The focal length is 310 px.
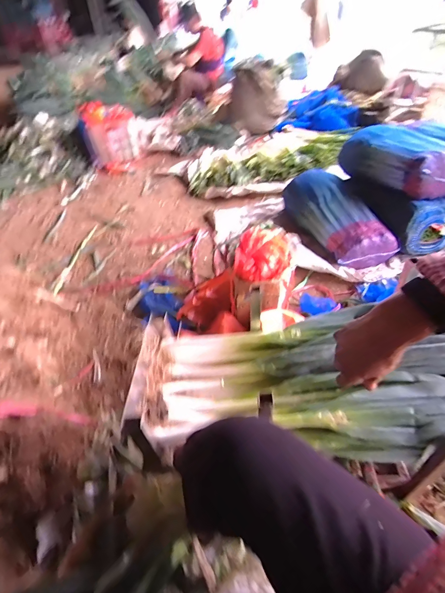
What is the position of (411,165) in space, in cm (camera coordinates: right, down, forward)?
(85.9, -59.6, 141.7)

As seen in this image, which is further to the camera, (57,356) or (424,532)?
(57,356)

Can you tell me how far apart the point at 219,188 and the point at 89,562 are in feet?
6.301

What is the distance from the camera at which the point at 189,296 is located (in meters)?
1.340

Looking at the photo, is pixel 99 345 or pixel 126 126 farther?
pixel 126 126

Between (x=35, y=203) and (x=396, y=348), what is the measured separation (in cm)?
236.8

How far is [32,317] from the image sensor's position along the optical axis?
1190 millimetres

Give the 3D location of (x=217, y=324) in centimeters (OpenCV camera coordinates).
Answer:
(-1.8, 10.8, 119.8)

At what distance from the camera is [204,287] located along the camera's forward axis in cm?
141.4

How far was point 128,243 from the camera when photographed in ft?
5.569

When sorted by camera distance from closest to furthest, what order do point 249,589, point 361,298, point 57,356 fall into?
point 249,589 → point 57,356 → point 361,298

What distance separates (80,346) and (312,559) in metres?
1.038

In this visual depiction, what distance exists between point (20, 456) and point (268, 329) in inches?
30.15

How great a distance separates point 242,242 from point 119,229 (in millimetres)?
1013

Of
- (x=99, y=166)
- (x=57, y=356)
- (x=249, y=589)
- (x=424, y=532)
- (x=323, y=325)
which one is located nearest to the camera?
(x=424, y=532)

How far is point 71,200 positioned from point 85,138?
2.119 ft

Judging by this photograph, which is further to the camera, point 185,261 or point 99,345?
point 185,261

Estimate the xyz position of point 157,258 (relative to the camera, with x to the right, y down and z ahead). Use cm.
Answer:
(-33.1, -19.6, 159.4)

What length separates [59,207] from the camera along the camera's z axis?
208.1 cm

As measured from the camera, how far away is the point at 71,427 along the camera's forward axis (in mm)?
870

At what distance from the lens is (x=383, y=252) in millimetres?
1403

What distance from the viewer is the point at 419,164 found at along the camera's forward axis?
4.555ft

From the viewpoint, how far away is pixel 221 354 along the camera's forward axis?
2.614 feet
